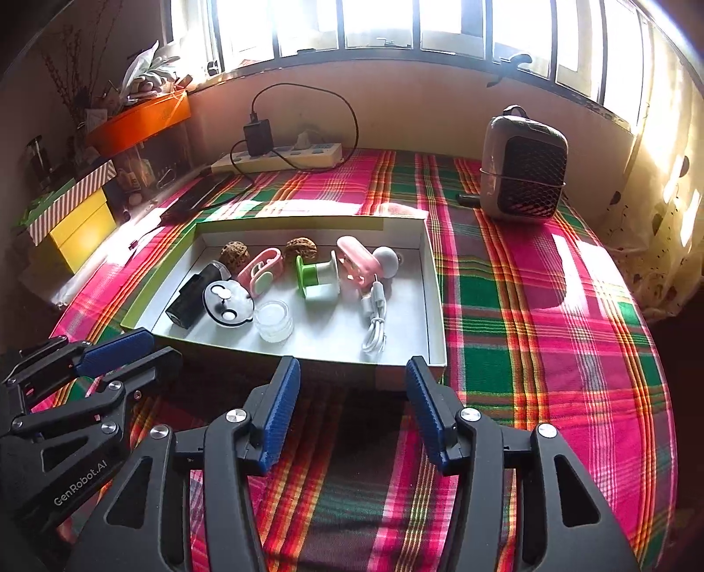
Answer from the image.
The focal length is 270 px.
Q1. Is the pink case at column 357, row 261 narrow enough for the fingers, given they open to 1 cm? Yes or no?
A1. no

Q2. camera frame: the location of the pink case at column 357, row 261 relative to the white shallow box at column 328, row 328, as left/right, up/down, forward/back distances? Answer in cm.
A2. 2.2 cm right, 5.2 cm up, 1.5 cm forward

